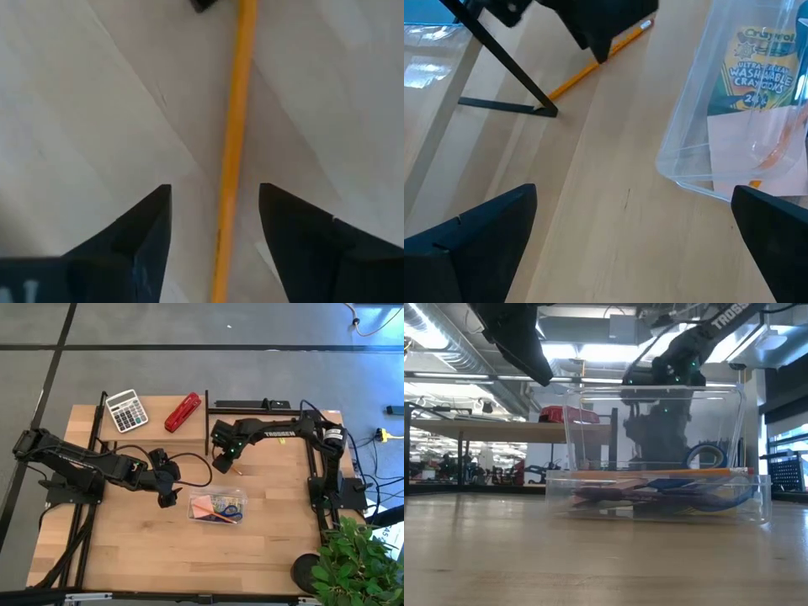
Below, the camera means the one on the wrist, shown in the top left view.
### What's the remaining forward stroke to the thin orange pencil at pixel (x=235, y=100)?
2.9cm in the pointing direction.

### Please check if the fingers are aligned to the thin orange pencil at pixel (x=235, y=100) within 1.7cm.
No

